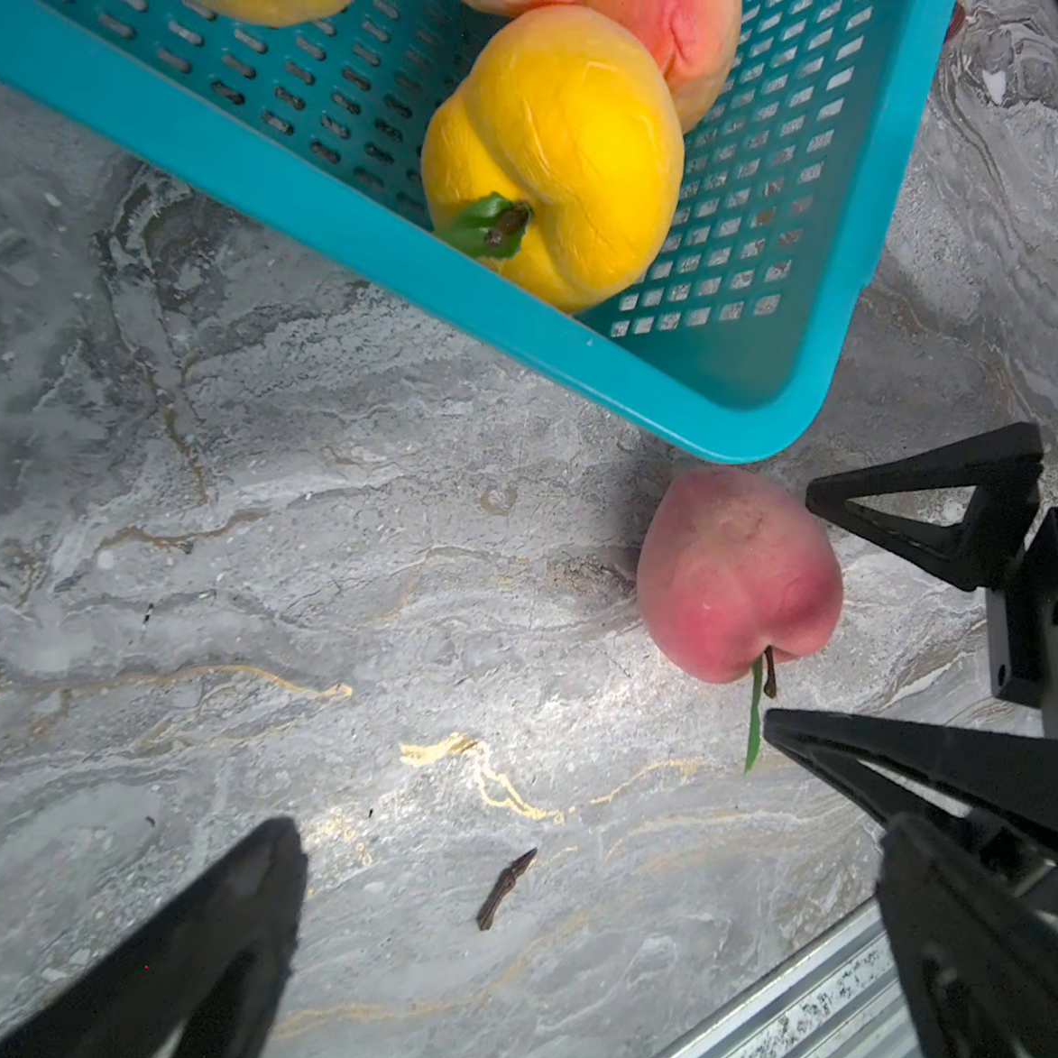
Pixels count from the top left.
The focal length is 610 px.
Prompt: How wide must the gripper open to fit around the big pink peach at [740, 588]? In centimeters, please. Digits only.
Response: 7.3

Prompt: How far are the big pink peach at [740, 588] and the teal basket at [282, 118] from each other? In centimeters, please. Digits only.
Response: 21.0

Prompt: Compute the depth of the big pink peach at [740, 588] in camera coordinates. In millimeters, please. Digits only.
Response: 207

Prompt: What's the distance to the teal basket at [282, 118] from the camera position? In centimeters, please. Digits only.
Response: 19.8

